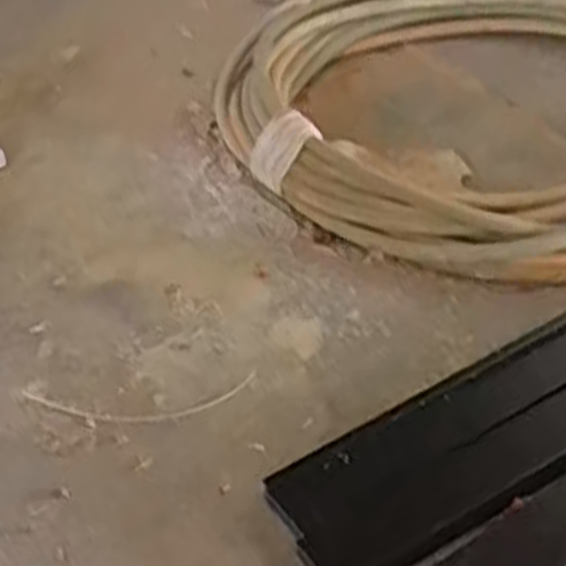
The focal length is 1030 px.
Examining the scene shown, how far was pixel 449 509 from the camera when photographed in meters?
0.59

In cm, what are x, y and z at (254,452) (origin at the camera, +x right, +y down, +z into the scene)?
(-1.8, 10.8, 64.9)

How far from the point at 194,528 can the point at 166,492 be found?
0.04 m

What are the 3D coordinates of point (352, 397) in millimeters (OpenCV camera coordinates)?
(46, 76, 673)

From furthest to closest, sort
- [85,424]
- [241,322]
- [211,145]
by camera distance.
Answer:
[211,145] → [241,322] → [85,424]

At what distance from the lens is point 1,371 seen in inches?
28.65

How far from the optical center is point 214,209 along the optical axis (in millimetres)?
831

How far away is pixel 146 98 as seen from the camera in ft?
3.13

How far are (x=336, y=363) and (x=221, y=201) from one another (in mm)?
198

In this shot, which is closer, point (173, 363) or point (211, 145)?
point (173, 363)

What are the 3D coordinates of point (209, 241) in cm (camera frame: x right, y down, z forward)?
(-5.8, -3.2, 80.9)

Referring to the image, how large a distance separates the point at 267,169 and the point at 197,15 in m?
0.29

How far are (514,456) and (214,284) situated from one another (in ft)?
0.88

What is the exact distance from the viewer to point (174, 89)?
0.96 m

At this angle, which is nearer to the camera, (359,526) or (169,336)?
(359,526)

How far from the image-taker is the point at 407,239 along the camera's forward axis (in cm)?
77.2

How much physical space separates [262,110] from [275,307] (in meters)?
0.21

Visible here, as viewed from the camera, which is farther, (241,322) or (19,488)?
(241,322)

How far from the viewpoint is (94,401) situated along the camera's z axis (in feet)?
2.27

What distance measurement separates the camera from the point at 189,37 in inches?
39.30

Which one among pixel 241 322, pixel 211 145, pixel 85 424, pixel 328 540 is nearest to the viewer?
pixel 328 540

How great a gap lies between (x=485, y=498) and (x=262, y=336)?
212 mm

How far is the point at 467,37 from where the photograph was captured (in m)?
1.02
